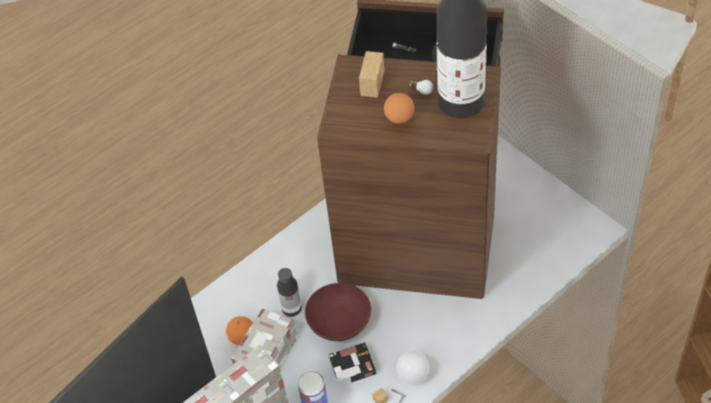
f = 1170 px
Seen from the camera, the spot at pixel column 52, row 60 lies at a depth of 4.37 meters.
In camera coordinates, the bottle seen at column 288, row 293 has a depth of 2.45 meters.
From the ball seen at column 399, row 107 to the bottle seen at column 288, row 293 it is 0.52 meters.
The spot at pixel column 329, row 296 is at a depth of 2.53 meters.
